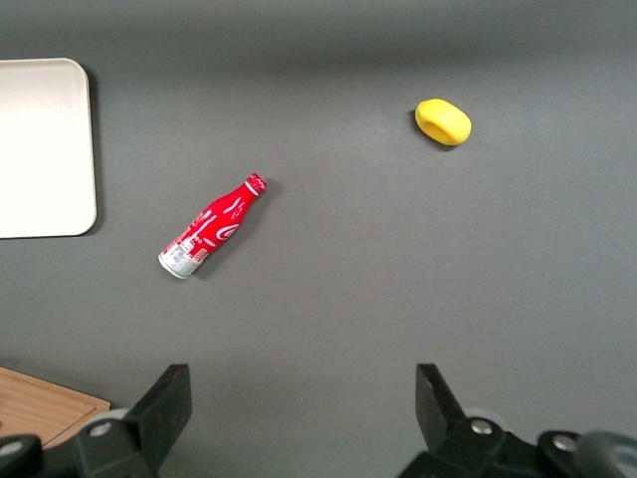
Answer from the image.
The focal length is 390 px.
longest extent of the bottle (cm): 19.4
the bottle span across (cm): 5.2
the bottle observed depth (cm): 55.1
